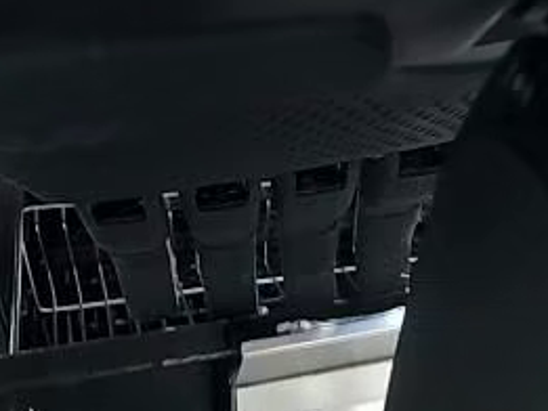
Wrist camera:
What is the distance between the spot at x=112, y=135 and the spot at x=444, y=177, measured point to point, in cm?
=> 4.0 centimeters.
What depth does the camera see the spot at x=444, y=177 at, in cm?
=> 7.6 centimeters.
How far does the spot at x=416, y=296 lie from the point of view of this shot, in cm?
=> 8.0 centimeters.
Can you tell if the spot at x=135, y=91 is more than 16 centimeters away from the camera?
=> No.
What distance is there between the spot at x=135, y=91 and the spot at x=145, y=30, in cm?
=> 0.9 centimeters.
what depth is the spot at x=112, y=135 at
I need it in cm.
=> 7.7 centimeters.
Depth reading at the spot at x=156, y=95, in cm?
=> 7.1 centimeters.
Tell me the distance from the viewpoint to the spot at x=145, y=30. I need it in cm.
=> 6.2 centimeters.
